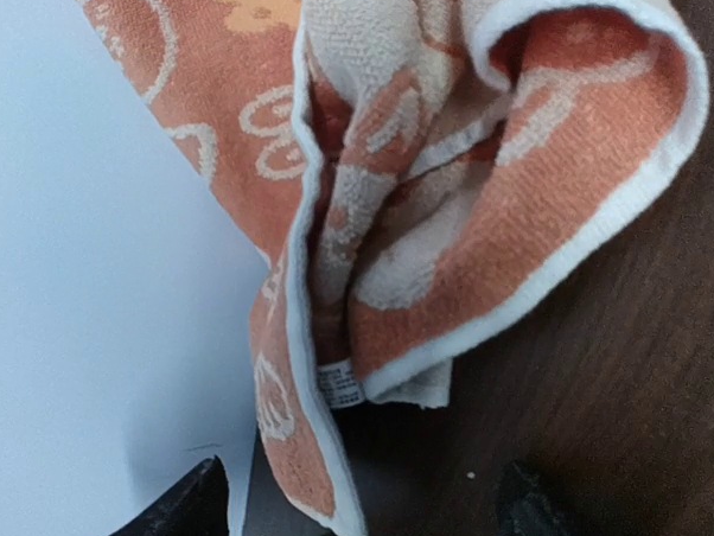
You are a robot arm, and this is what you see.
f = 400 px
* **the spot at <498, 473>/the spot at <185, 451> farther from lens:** the spot at <185, 451>
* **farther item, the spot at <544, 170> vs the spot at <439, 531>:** the spot at <439, 531>
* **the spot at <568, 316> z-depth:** 84 mm
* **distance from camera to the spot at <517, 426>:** 93 mm
